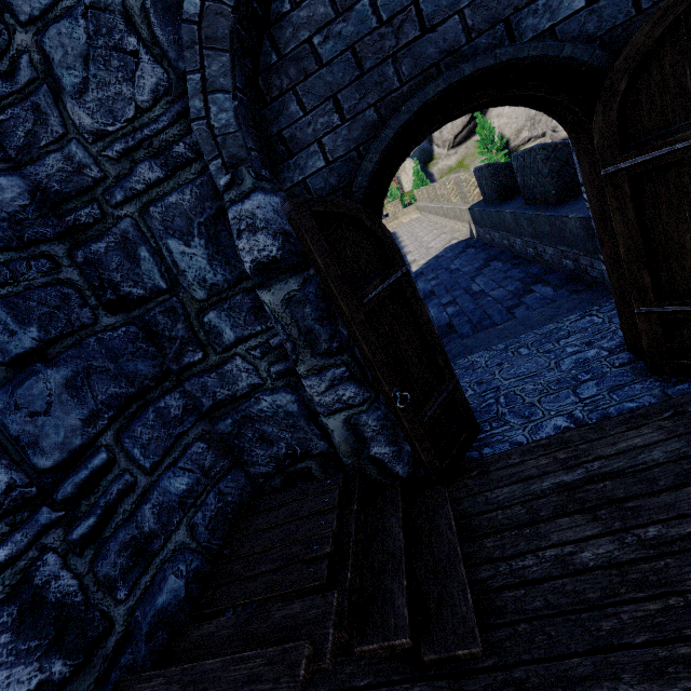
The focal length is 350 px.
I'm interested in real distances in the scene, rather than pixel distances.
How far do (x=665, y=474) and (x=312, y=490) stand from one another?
97.8 inches

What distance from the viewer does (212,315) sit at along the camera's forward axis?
286 cm

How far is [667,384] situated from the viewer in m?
2.88

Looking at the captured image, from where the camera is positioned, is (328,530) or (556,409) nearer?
(328,530)

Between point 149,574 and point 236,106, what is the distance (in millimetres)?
3069

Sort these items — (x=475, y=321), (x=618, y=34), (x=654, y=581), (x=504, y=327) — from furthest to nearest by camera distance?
(x=475, y=321) → (x=504, y=327) → (x=618, y=34) → (x=654, y=581)

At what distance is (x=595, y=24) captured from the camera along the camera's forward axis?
7.32ft

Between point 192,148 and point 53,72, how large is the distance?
1.00 metres

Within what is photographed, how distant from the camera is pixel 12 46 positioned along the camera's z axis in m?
2.26

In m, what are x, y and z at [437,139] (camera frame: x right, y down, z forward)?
(16.10, -35.87, 60.25)

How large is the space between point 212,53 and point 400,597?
3474 millimetres

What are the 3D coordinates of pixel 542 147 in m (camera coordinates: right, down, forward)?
(3.08, -3.09, 5.39)

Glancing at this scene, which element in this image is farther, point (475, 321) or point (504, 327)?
point (475, 321)

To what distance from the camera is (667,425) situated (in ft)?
8.39

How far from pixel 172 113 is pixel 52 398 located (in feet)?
6.57

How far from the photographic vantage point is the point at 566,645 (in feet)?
5.87

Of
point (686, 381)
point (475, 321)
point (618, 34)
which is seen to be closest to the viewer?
point (618, 34)

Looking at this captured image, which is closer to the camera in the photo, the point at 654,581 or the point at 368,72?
the point at 654,581

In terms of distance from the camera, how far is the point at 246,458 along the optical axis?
3285 mm

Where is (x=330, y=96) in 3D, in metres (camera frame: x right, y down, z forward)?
(-0.11, -1.82, 2.53)

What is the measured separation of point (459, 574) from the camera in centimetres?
222

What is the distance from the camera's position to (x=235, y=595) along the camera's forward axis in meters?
2.30

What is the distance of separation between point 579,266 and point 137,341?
5.82m
